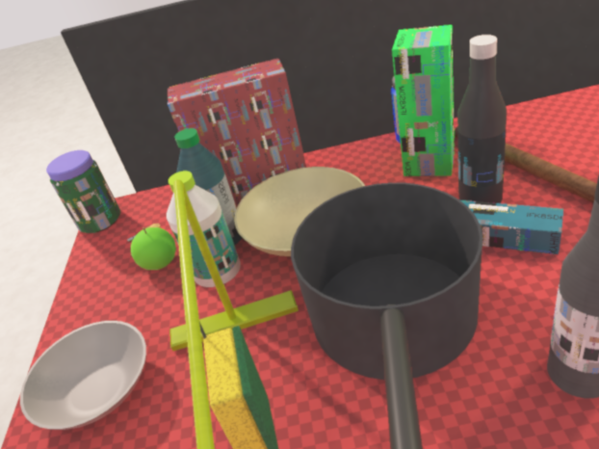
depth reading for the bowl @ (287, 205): 82.2 centimetres
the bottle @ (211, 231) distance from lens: 67.4 centimetres
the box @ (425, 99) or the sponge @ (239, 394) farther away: The box
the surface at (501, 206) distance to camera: 68.0 centimetres
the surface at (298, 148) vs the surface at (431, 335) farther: The surface at (298, 148)
